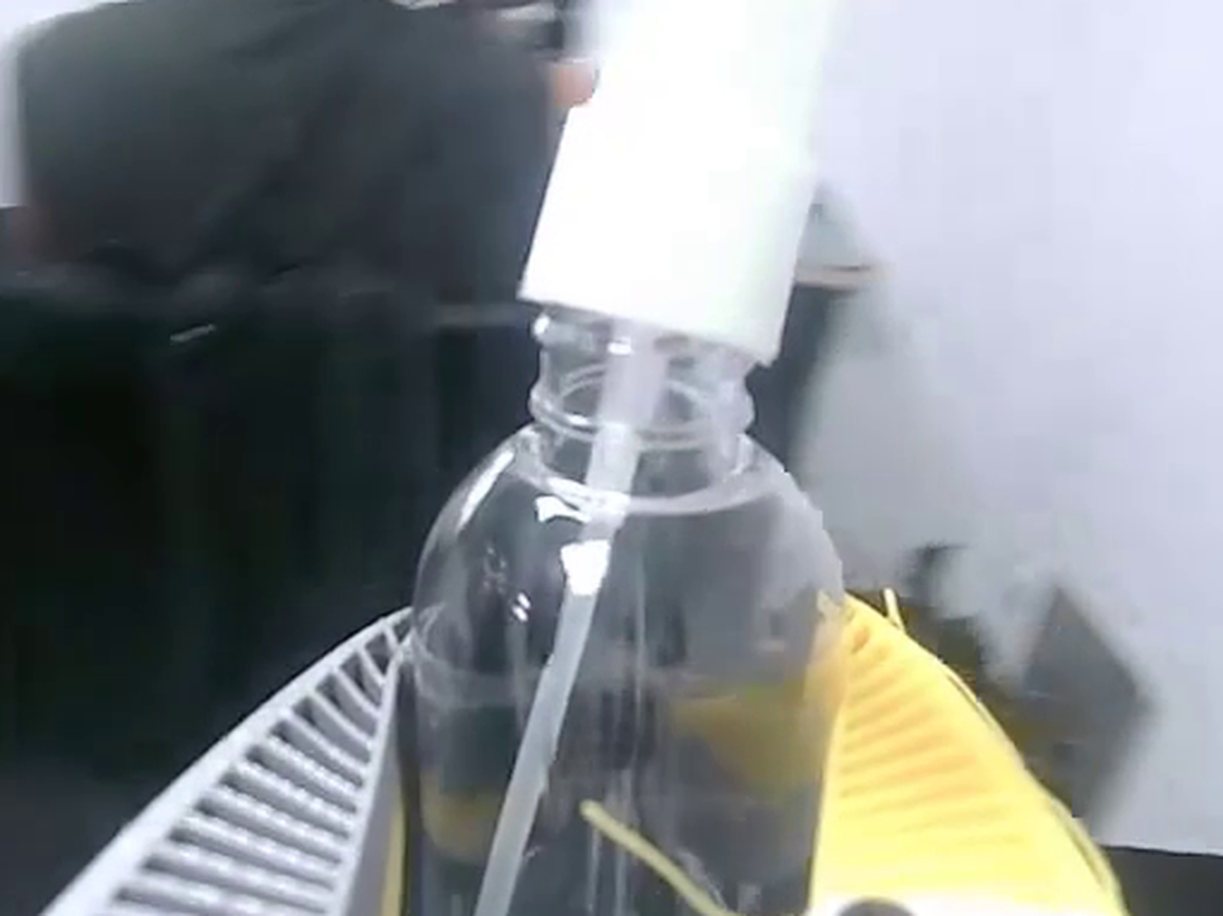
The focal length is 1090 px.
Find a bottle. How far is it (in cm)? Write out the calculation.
Position in the image: (708, 687)
Edge pixels: (413, 660), (840, 660)
Apparent size = 840 − 413 = 427 px
Physical size ≈ 4.0 cm
Depth = focal length × physical size ÷ apparent size = 1090 × 4.0 ÷ 427 = 10.2 cm
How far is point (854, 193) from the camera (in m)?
1.90
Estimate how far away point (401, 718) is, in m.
0.10
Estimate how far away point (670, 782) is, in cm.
9.5
